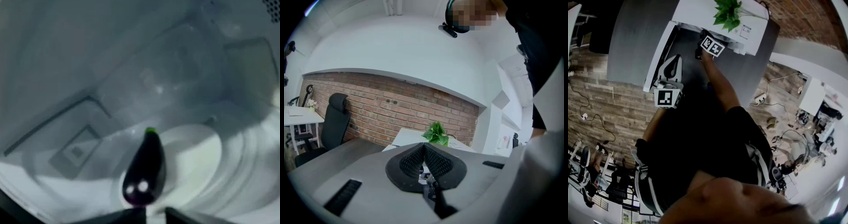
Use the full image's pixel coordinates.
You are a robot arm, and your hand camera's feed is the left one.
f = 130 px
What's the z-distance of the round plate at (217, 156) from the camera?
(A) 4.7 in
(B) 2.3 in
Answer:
A
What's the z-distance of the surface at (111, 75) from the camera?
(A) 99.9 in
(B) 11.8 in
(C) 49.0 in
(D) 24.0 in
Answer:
B
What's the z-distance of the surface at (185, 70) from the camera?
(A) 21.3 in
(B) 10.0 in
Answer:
B
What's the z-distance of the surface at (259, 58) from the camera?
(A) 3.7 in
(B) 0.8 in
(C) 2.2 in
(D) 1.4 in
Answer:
A
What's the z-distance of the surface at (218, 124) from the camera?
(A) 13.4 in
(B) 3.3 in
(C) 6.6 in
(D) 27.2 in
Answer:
C
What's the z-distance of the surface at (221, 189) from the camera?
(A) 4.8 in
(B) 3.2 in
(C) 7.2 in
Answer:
B
